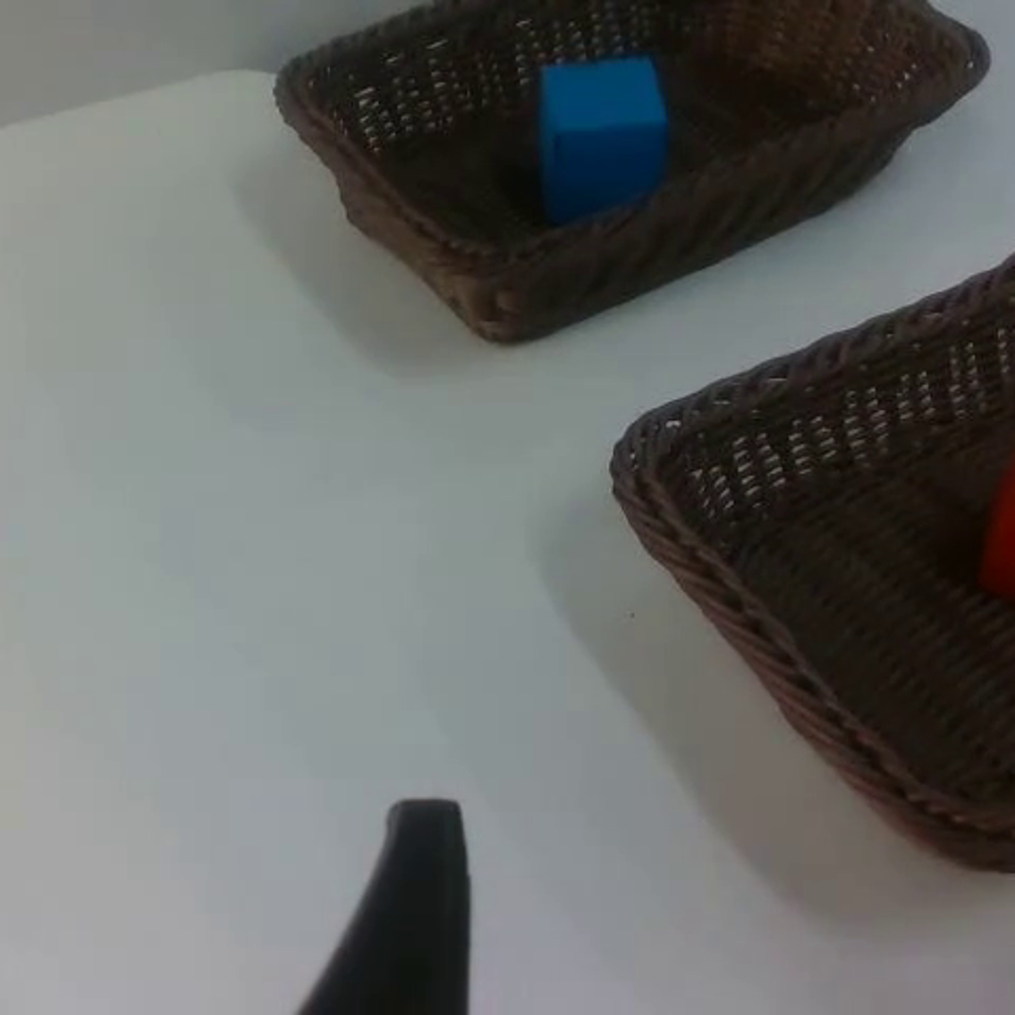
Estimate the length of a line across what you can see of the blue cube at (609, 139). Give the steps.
Real size ~ 5.6 cm
Edges: (539, 145), (668, 135)
Size in the image = sqrt((668 - 539)**2 + (145 - 135)**2) = 129 px
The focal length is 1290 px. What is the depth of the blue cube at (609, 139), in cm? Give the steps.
Distance from the camera = focal length * real size / size in the image = 1290 * 5.6 / 129 = 56.0 cm
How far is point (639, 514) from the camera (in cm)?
43.4
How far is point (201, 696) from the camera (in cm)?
47.4
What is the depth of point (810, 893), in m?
0.411
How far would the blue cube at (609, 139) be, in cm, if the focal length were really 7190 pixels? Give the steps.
Distance from the camera = focal length * real size / size in the image = 7190 * 5.6 / 129 = 312.1 cm
